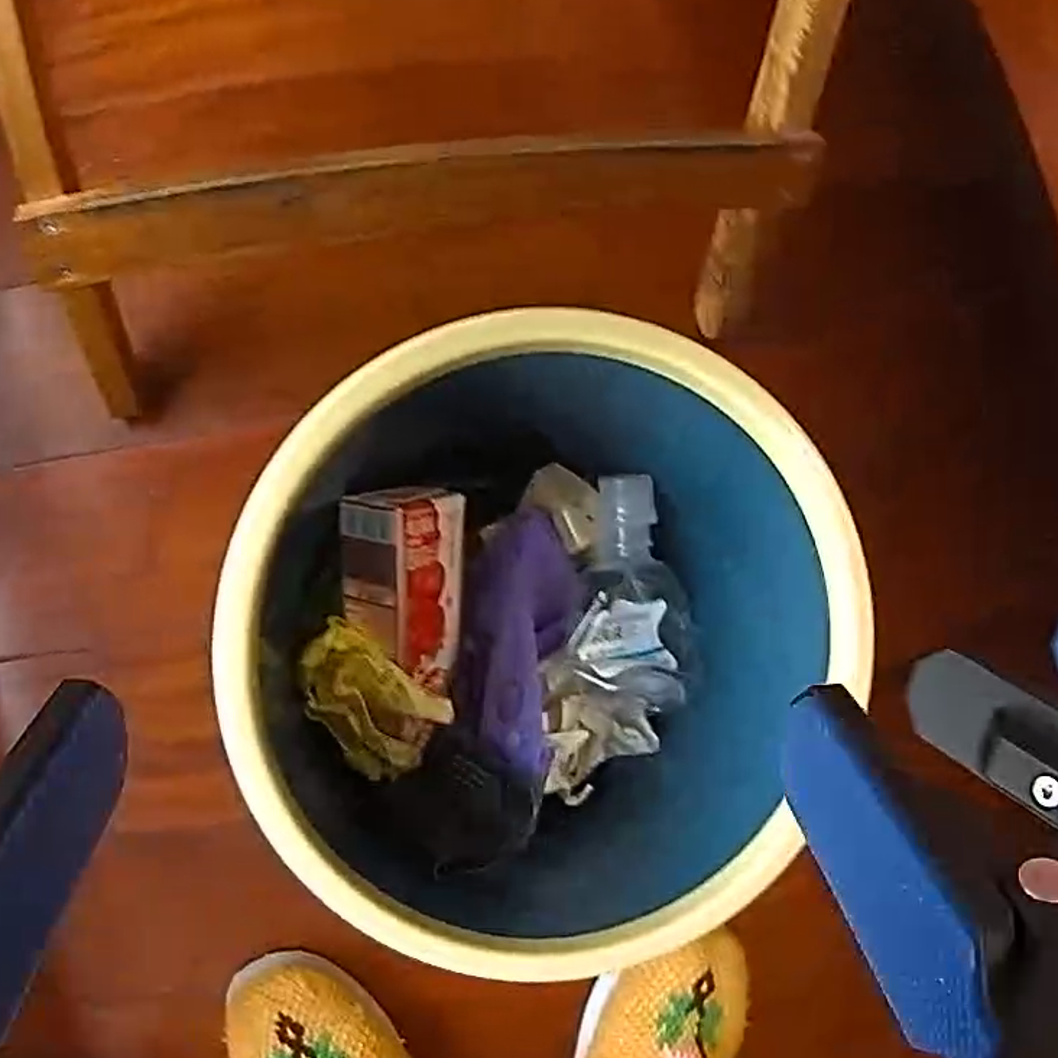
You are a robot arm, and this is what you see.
Do you know how wide the red carton is? Reply in plain English.
The width of the red carton is 5.8 cm.
Check the length of the red carton. Reply in plain English.
Judging from the image, the red carton is about 8.7 cm long.
